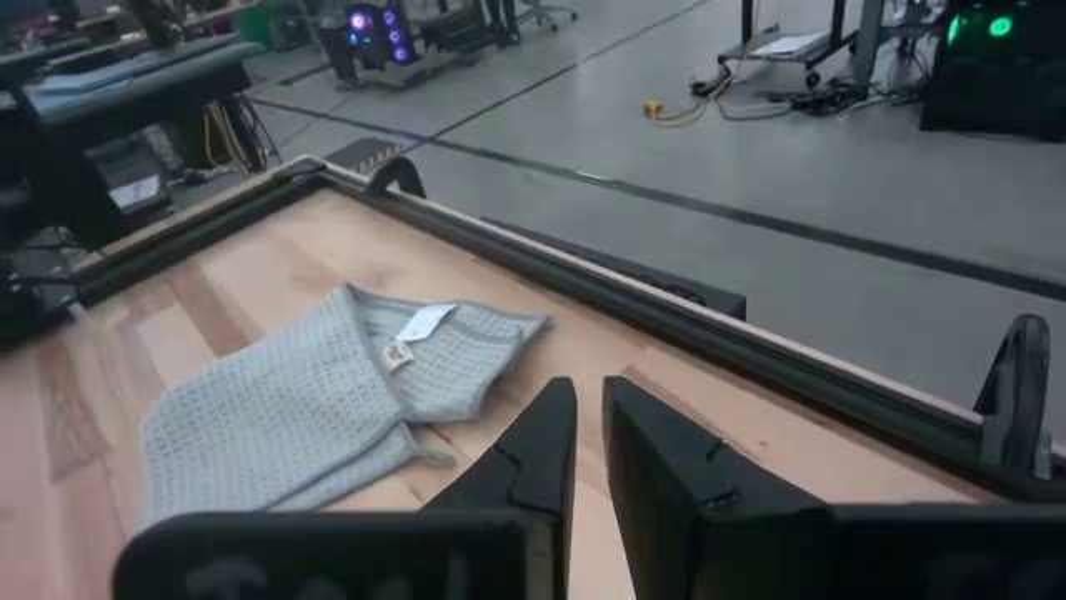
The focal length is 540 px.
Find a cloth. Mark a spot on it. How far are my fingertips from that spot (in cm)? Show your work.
Where the fingertips would meet: at (586, 395), depth ~ 10.9 cm
Cloth: at (278, 430), depth ~ 37.0 cm
Forward = object depth - fingertip depth = 37.0 - 10.9 = 26.1 cm
Right of the fingertips ~ -18.6 cm
Down from the fingertips ~ 6.9 cm
Straight-line distance = sqrt(forward**2 + right**2 + down**2) = sqrt(26.1**2 + (-18.6)**2 + 6.9**2) = 32.8 cm
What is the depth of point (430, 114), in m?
3.854
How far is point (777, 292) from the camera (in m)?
1.652
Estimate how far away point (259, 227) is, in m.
0.678
